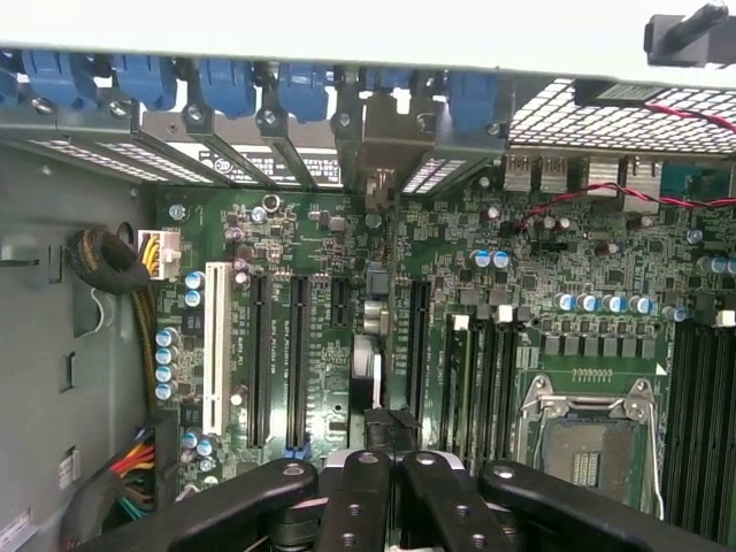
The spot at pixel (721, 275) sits 24.1 centimetres from the camera.
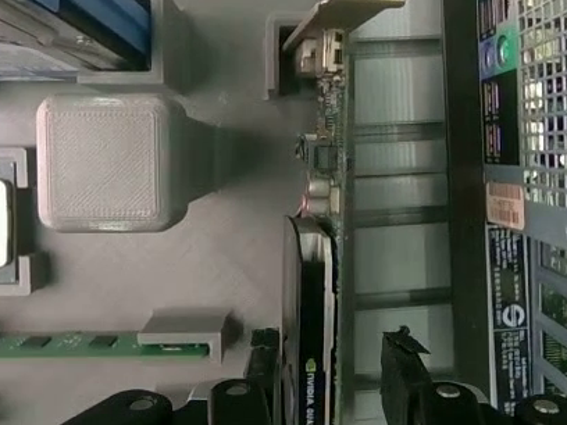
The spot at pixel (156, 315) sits 26.0 centimetres from the camera.
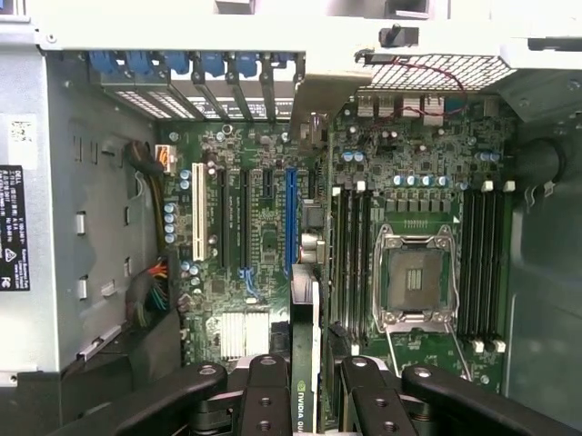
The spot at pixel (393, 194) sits 32.9 centimetres from the camera.
